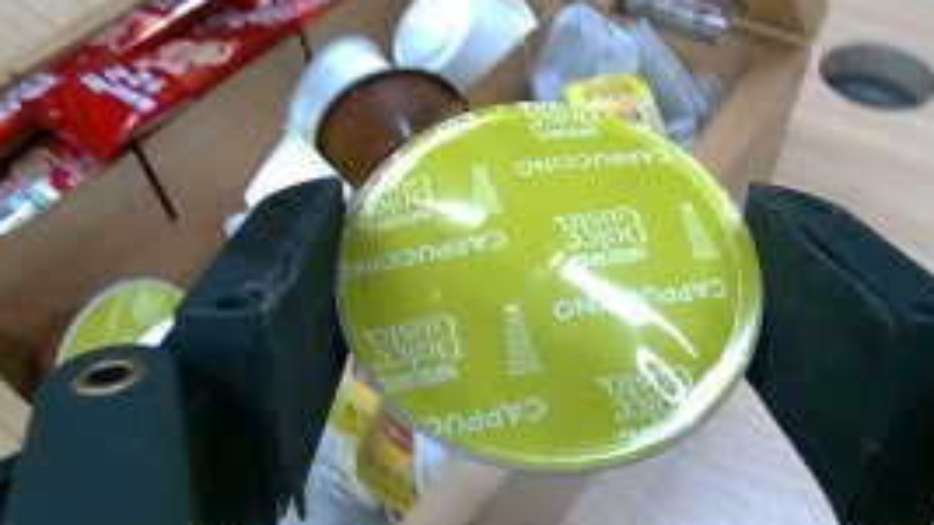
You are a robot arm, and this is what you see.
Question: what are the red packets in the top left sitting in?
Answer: they're in a wooden box with compartments.

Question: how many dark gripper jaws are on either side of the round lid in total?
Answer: there are two dark gripper jaws.

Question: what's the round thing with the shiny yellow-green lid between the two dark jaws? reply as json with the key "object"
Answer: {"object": "coffee capsule"}

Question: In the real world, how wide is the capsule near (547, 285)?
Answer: 4.7 cm.

